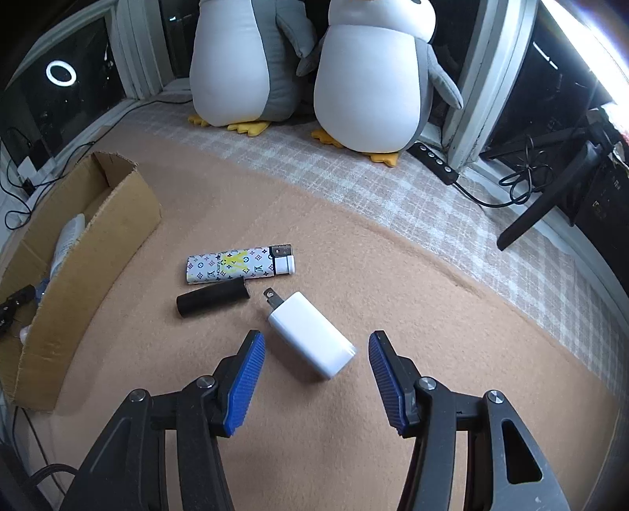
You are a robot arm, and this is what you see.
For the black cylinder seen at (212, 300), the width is 1.6 centimetres.
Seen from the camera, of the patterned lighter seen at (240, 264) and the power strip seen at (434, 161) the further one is the power strip.
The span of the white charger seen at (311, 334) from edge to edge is 2.4 centimetres.
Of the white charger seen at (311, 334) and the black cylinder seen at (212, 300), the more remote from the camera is the black cylinder.
